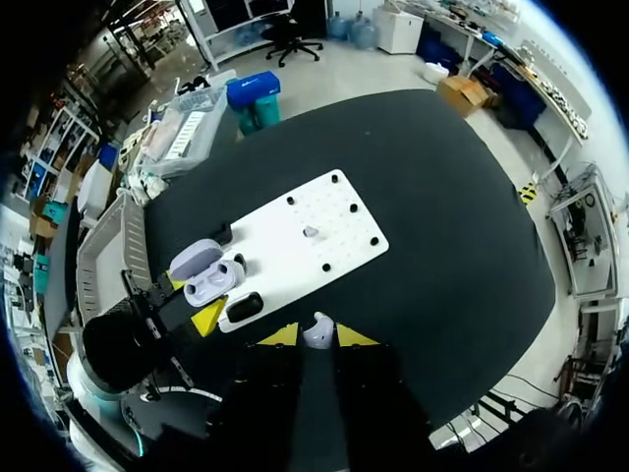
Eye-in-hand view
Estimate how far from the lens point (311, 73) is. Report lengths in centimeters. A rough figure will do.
149 cm
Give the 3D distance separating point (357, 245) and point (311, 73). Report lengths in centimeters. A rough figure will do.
206 cm
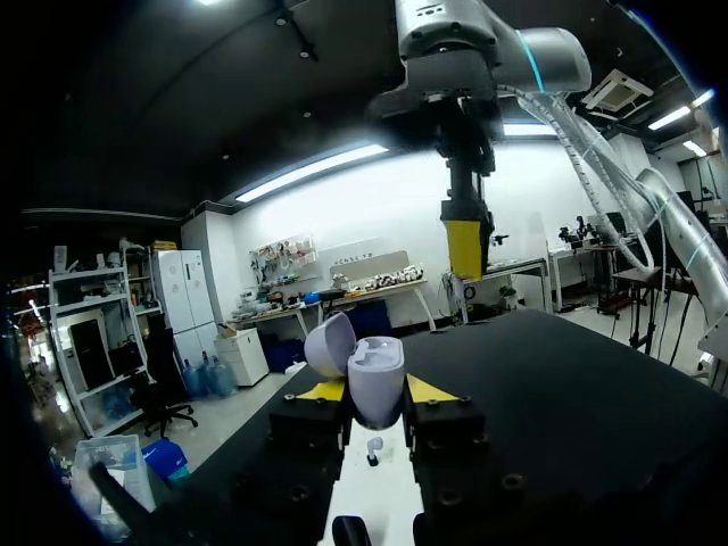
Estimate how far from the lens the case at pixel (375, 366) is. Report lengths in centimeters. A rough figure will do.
9 cm
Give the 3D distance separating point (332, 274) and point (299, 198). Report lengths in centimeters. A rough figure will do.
129 cm
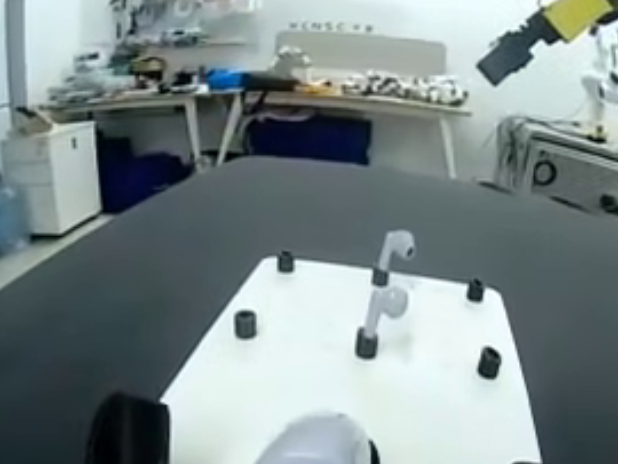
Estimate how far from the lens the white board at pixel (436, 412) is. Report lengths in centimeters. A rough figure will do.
19 cm
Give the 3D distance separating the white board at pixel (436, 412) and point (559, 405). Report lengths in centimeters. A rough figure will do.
7 cm
